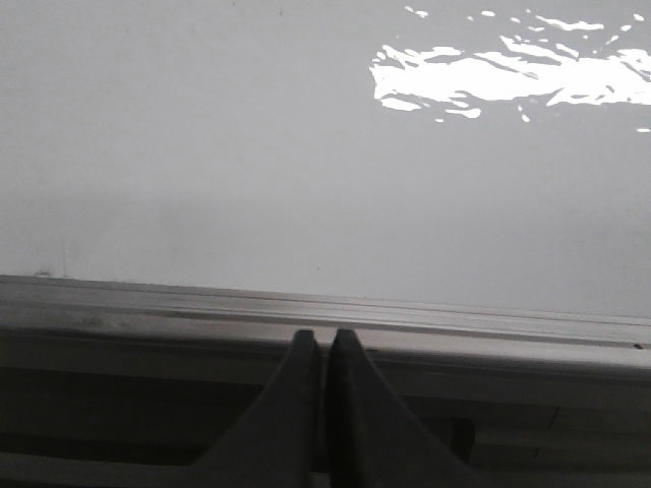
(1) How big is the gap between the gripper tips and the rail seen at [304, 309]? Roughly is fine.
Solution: 7 centimeters
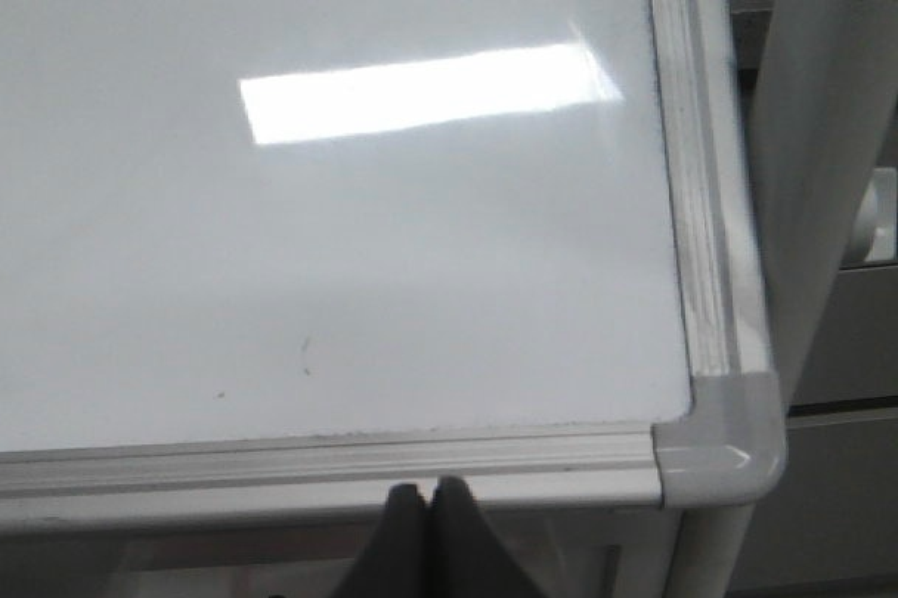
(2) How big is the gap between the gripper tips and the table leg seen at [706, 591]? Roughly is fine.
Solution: 17 centimeters
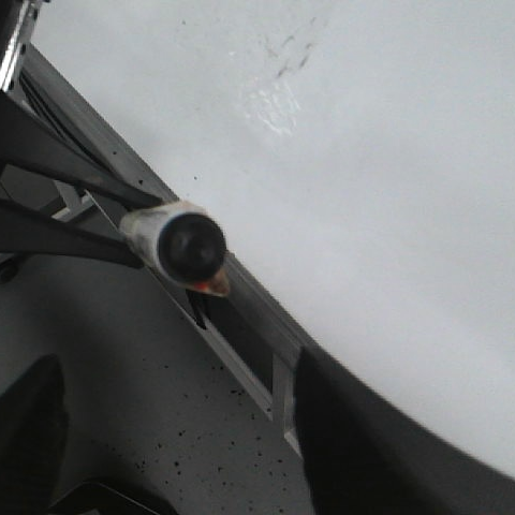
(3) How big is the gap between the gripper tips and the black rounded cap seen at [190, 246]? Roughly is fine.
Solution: 3 centimeters
